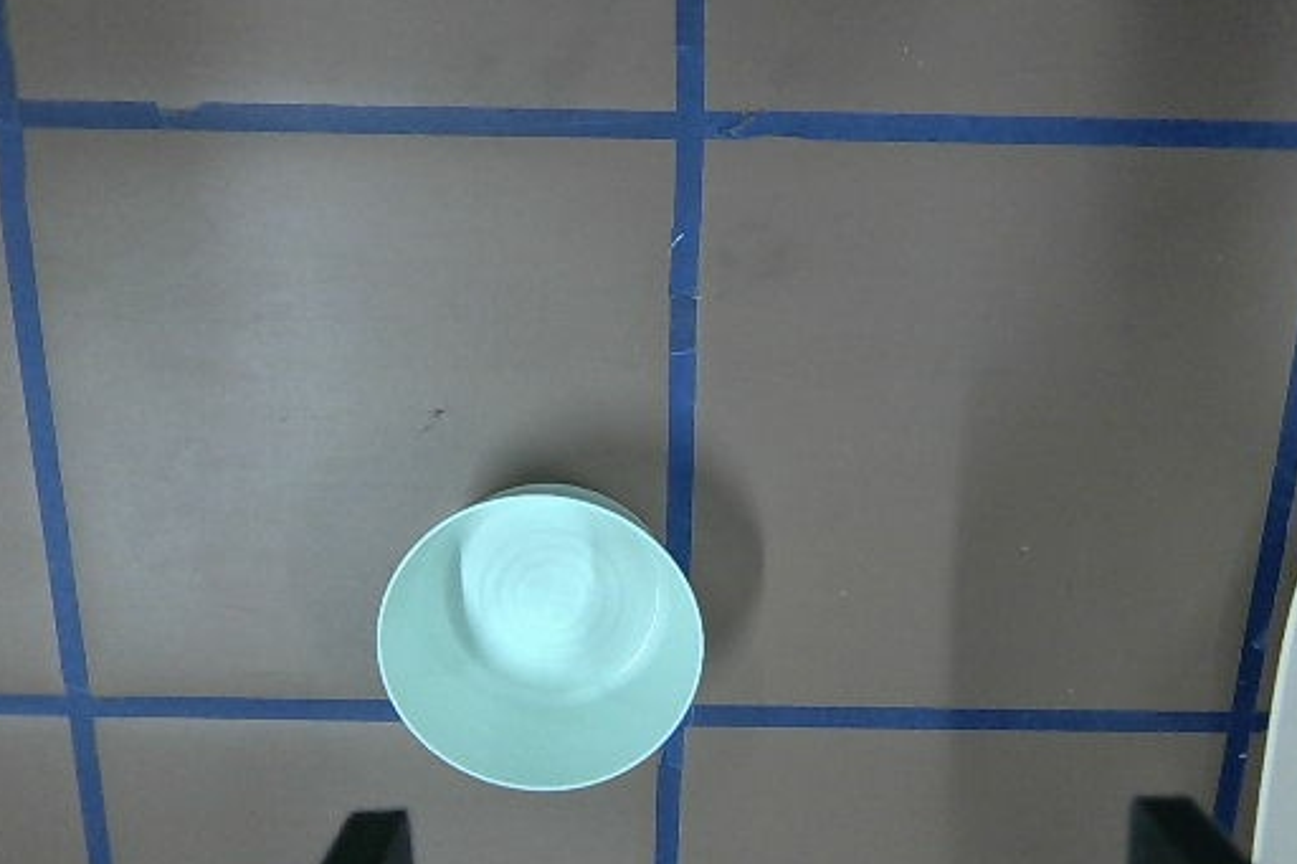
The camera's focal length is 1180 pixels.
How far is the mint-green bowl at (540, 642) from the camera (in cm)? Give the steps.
Actual span ≈ 11.5 cm
Edges: (454, 515), (625, 772)
Span in pixels = √((625 − 454)² + (772 − 515)²) = 309 px
Distance from the camera = focal length × actual span ÷ span in pixels = 1180 × 11.5 ÷ 309 = 43.9 cm
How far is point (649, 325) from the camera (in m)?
0.438
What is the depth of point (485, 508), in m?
0.454
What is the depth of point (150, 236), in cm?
42.8
